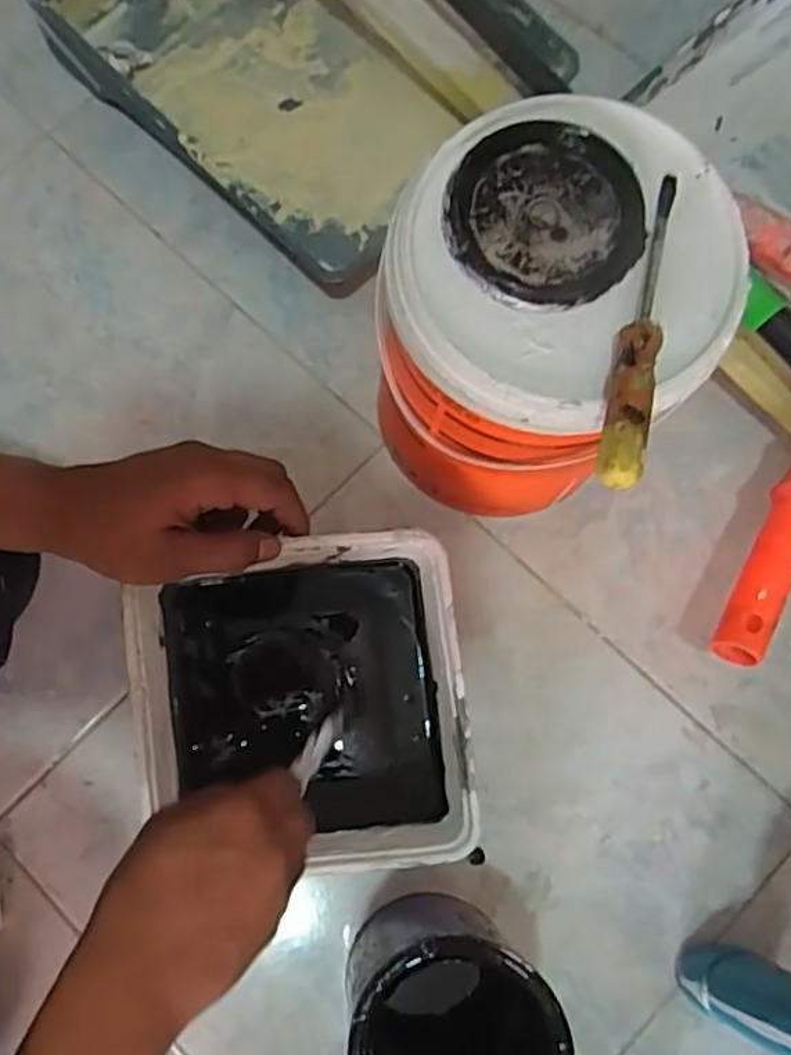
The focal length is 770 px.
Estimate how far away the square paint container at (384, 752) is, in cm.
48.4
